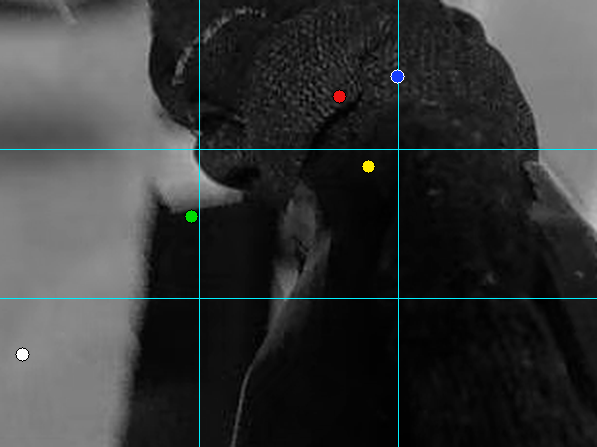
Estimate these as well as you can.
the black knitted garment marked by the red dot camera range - 0.083 metres
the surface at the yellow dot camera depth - 0.074 metres
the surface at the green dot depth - 0.466 metres
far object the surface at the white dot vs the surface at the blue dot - The surface at the white dot
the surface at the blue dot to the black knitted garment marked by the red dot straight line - 0.007 metres
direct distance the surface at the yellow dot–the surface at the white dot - 0.457 metres
